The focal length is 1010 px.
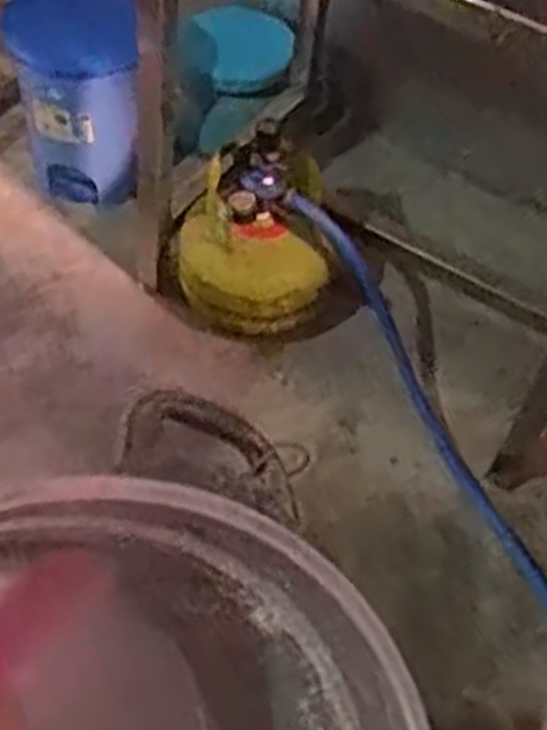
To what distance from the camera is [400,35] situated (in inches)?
65.94

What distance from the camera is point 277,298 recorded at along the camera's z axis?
1509mm

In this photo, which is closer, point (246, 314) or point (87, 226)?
point (246, 314)

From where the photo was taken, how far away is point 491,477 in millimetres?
1572

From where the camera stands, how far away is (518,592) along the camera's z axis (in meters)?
1.477

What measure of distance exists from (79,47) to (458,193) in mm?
703

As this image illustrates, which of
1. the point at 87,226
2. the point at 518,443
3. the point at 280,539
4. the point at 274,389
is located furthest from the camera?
the point at 87,226

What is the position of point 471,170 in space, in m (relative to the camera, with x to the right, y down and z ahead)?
(0.343, -0.339, 1.762)

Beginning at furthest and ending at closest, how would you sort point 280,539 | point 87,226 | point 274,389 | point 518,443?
point 87,226
point 274,389
point 518,443
point 280,539

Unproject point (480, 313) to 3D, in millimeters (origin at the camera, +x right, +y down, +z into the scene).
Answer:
(353, -89, 1748)

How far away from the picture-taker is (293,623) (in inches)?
15.80

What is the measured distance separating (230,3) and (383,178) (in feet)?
1.338

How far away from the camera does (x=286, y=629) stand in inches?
15.88

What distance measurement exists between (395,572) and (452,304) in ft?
1.533

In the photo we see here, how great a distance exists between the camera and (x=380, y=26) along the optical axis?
1.682 metres

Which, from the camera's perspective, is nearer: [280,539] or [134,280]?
[280,539]

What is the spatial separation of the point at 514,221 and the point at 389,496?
0.573 m

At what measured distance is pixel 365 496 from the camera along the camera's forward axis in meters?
1.558

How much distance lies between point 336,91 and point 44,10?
539 mm

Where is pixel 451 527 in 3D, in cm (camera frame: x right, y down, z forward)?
(25.9, 23.6, 151.8)

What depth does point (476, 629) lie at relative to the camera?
58.38 inches

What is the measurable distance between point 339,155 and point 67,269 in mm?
550

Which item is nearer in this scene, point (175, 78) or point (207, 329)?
point (207, 329)
